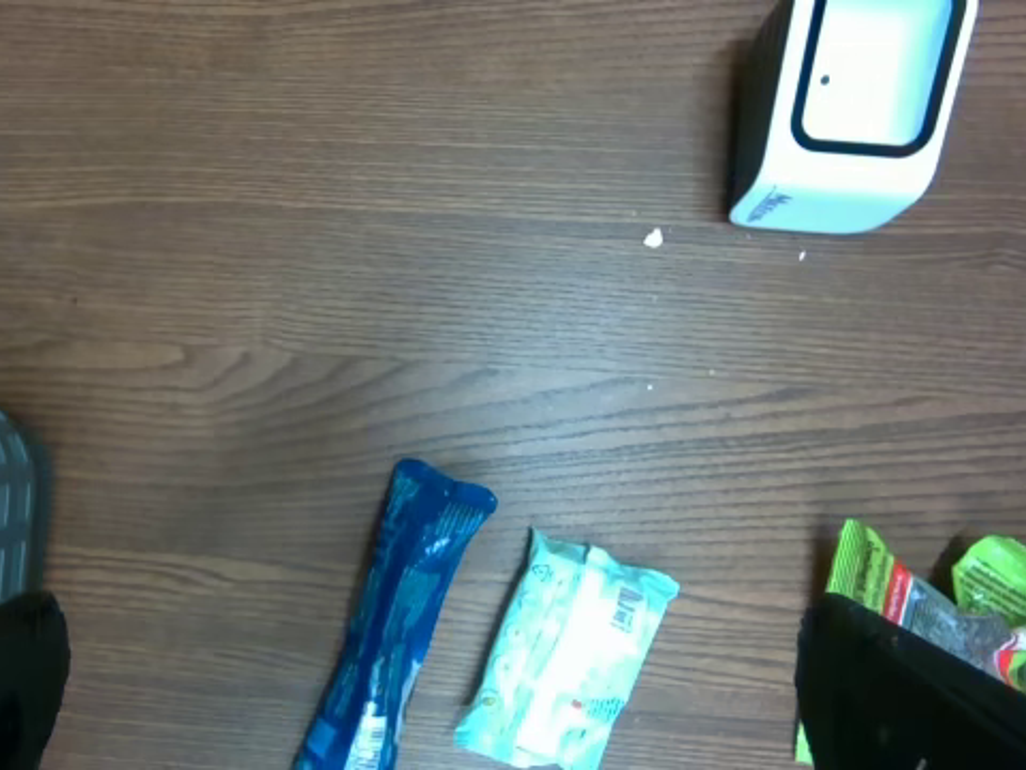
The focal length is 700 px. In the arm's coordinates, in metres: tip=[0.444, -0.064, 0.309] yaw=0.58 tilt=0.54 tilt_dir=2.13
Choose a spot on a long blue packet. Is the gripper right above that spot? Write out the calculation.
Long blue packet: at (441, 510)
Spot straight below the gripper: (413, 493)
Offset right in the image ≈ 0.016 m
Offset up in the image ≈ -0.008 m
Image right, in the arm's axes = (cos(yaw), sin(yaw)) = (cos(0.58), sin(0.58)) = (0.836, 0.548)
Image up, in the arm's axes = (-sin(yaw), cos(yaw)) = (-0.548, 0.836)
Move = offset right * image right + offset up * image up = 0.016 * (0.836, 0.548) + (-0.008) * (-0.548, 0.836) = (0.018, 0.002) m
Target = tip + move = (0.444, -0.064) + (0.018, 0.002) = (0.462, -0.062) m
Distance to move = sqrt(0.018^2 + 0.002^2) = 0.018 m
Lined up (within 0.02 m)? 0.018 < 0.02, so yes
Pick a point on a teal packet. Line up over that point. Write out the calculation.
Teal packet: at (586, 608)
Spot straight below the gripper: (413, 493)
Offset right in the image ≈ 0.095 m
Offset up in the image ≈ -0.060 m
Image right, in the arm's axes = (cos(yaw), sin(yaw)) = (cos(0.58), sin(0.58)) = (0.836, 0.548)
Image up, in the arm's axes = (-sin(yaw), cos(yaw)) = (-0.548, 0.836)
Move = offset right * image right + offset up * image up = 0.095 * (0.836, 0.548) + (-0.060) * (-0.548, 0.836) = (0.112, 0.002) m
Target = tip + move = (0.444, -0.064) + (0.112, 0.002) = (0.556, -0.062) m
Distance to move = sqrt(0.112^2 + 0.002^2) = 0.112 m
Lined up already (within 0.02 m)? 0.112 >= 0.02, so no
